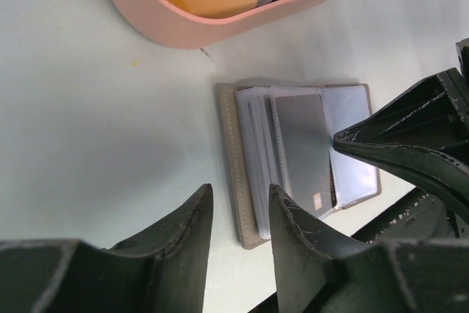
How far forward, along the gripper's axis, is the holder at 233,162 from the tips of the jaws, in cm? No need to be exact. 3 centimetres
